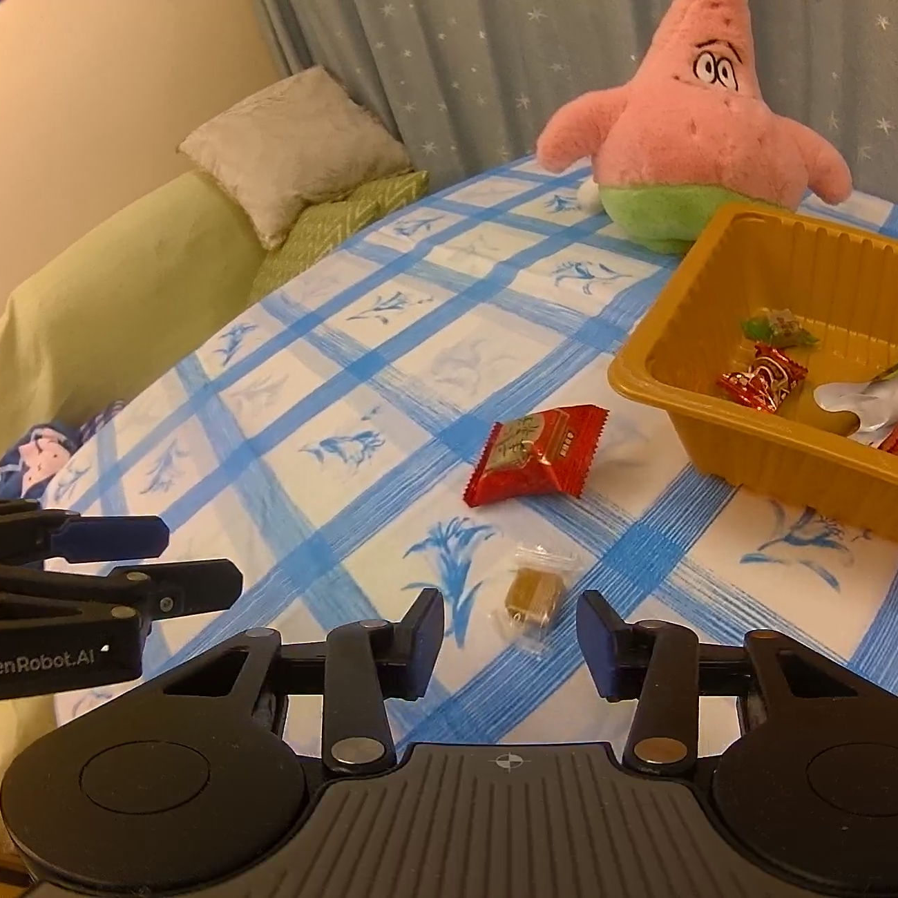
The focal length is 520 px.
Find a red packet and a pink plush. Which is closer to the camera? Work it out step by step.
Red packet: at (538, 453), depth ≈ 22.0 cm
Pink plush: at (691, 117), depth ≈ 27.0 cm
Compare the depths: 22.0 < 27.0
Closer to the camera: red packet
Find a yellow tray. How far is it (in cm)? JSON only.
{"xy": [868, 294], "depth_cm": 25.6}
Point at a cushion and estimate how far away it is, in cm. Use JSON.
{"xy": [296, 144], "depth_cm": 92.7}
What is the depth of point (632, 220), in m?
0.35
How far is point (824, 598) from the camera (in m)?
0.18
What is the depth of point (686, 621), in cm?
19.5
